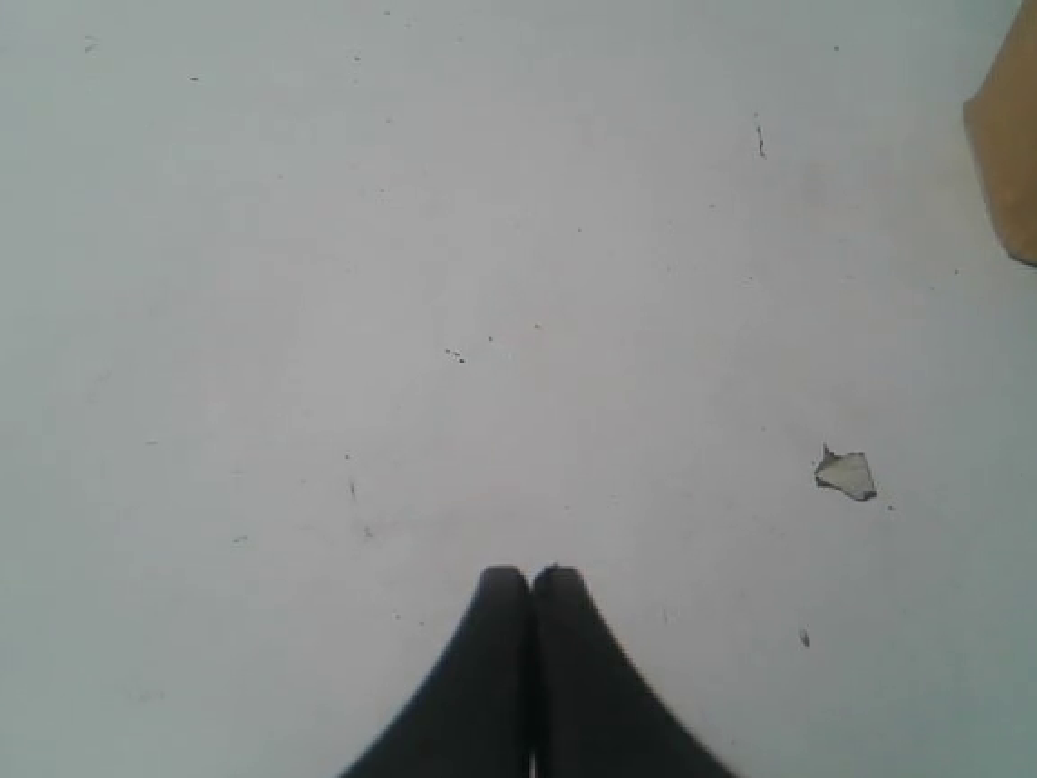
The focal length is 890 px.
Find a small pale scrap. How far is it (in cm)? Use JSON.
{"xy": [843, 472], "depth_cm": 29.9}
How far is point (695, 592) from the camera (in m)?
0.26
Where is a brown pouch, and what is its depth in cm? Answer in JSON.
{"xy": [1034, 116], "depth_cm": 38.5}
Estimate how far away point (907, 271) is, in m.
0.38
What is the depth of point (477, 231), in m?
0.36
